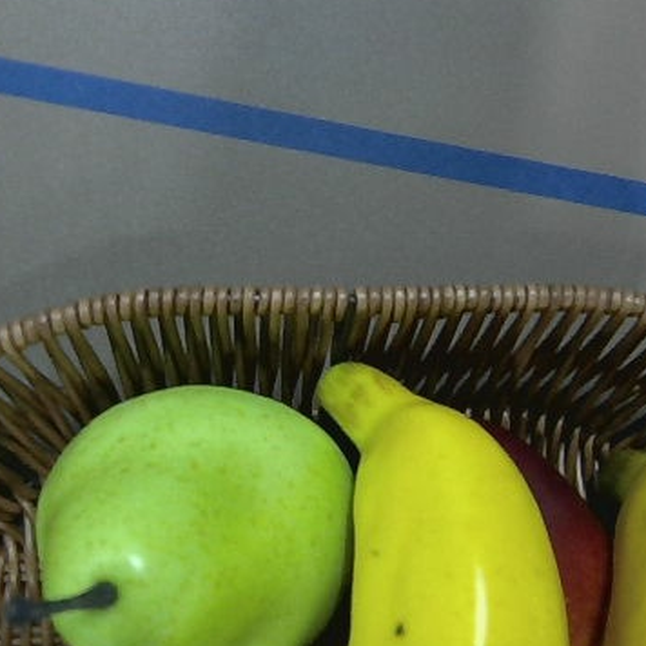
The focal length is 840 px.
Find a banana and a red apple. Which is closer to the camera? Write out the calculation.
Banana: at (460, 643), depth ~ 14.1 cm
Red apple: at (579, 539), depth ~ 17.4 cm
Comparison: 14.1 < 17.4
Closer to the camera: banana
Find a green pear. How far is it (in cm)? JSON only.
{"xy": [193, 510], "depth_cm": 16.9}
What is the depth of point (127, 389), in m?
0.22
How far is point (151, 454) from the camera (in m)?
0.18
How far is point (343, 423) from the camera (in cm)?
20.1
